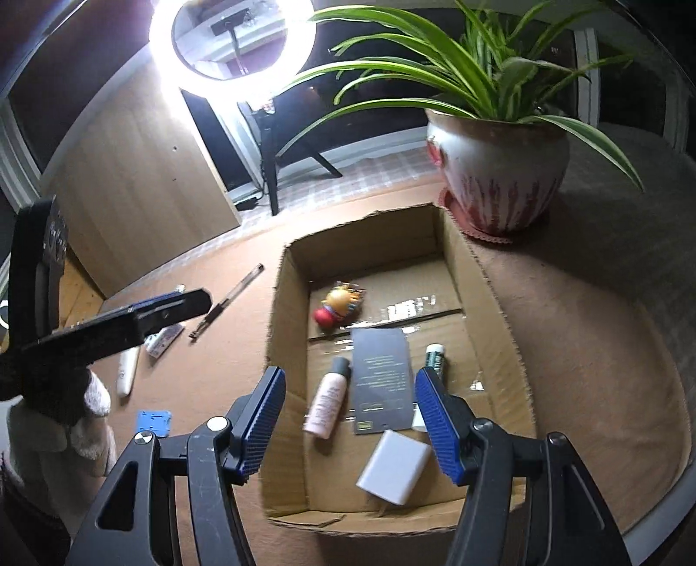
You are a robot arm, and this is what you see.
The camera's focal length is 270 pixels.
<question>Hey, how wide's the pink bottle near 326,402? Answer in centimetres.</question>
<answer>2.5</answer>
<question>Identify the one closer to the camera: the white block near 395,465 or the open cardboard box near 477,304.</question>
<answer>white block</answer>
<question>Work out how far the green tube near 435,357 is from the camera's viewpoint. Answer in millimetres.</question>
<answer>208</answer>
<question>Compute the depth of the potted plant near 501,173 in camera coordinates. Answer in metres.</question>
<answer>0.190</answer>
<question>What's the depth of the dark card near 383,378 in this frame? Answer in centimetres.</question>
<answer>22.1</answer>
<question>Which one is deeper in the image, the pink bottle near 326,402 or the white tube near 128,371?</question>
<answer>white tube</answer>
